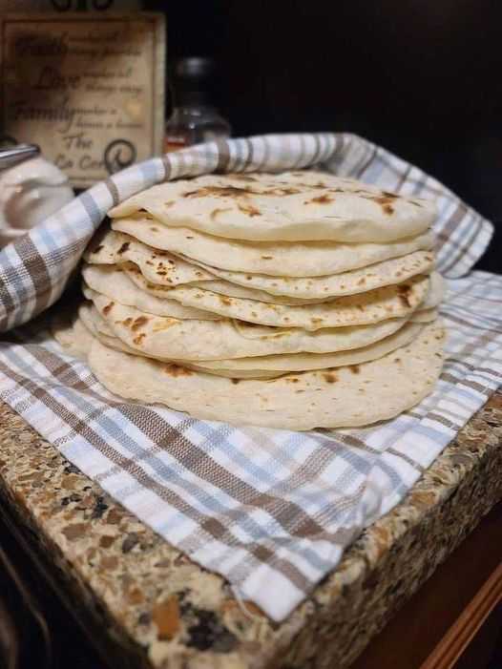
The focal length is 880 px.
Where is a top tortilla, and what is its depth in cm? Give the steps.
Position in the image: (283, 208)
Edges: (117, 205), (432, 214)
Size in pixels = √((432 - 117)² + (214 - 205)²) = 315 px
Actual size ≈ 19.5 cm
Depth = focal length · actual size / size in pixels = 880 · 19.5 / 315 = 54.5 cm
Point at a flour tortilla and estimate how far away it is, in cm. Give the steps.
Position in the image: (283, 392)
Edges: (106, 386), (432, 386)
Size in pixels = 432 - 106 = 326 px
Actual size ≈ 19.0 cm
Depth = focal length · actual size / size in pixels = 880 · 19.0 / 326 = 51.3 cm
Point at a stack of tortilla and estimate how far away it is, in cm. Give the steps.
Position in the image: (264, 300)
Edges: (84, 294), (436, 305)
Size in pixels = √((436 - 84)² + (305 - 294)²) = 352 px
Actual size ≈ 21.0 cm
Depth = focal length · actual size / size in pixels = 880 · 21.0 / 352 = 52.5 cm
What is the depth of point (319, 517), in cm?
42.6
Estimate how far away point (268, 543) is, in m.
0.41
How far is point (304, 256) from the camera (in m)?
0.52
